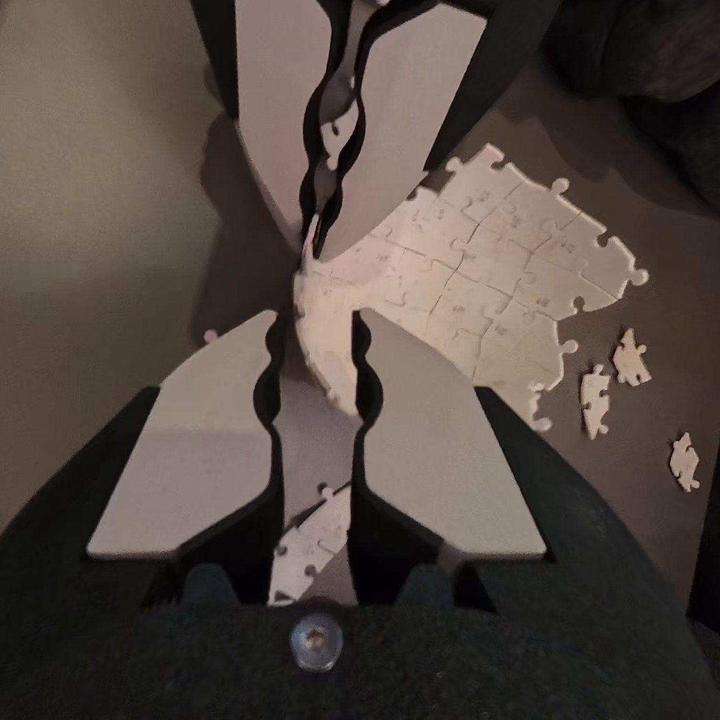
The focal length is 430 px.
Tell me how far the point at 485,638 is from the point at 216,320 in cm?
15.8

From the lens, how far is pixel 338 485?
0.211 m

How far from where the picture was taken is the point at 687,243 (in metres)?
0.335

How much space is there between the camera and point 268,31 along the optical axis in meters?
0.107

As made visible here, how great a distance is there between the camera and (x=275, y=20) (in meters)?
0.105

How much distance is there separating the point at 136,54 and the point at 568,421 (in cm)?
29.9

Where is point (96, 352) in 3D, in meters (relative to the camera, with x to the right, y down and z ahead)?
(-0.105, -0.003, 0.159)

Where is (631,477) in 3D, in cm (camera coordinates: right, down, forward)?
(18.2, 7.9, 31.2)

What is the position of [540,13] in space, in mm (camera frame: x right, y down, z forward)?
(42, -81, 101)

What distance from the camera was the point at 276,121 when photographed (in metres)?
0.124

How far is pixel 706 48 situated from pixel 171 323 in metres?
0.276

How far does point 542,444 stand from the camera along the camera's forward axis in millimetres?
84

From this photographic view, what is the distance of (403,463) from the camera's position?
78 mm

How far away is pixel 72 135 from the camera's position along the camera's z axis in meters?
0.152

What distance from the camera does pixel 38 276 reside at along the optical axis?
0.149 meters

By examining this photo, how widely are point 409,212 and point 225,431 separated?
0.503 ft

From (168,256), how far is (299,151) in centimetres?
7.7
